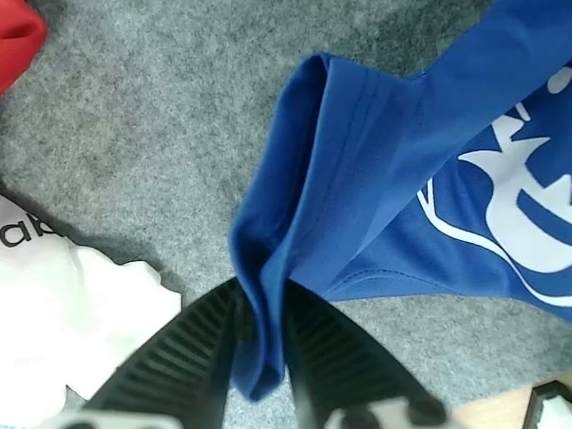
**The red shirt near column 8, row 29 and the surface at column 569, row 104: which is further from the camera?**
the red shirt near column 8, row 29

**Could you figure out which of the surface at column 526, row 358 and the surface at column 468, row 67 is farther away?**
the surface at column 526, row 358

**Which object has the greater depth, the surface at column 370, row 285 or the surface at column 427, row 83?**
the surface at column 370, row 285

